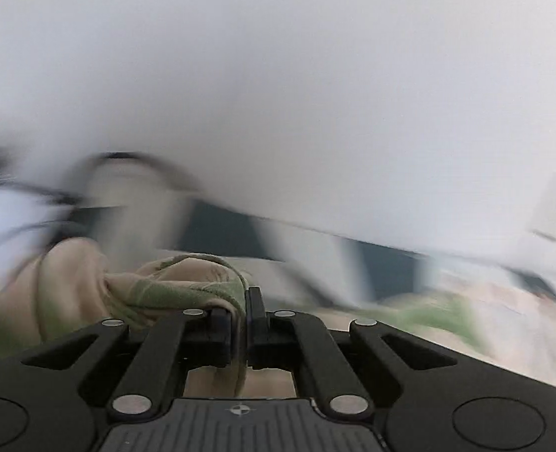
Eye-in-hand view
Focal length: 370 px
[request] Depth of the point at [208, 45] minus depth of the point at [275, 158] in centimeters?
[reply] -6.9 cm
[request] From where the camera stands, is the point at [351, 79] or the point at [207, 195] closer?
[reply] the point at [351, 79]
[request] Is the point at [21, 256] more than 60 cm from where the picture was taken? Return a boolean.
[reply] false
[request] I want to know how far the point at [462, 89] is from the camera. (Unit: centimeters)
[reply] 33.9 cm
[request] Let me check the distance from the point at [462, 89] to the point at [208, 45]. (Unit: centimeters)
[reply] 26.6 cm
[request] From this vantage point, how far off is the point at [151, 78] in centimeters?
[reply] 32.4 cm
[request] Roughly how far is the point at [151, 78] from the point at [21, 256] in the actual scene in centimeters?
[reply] 21.3 cm
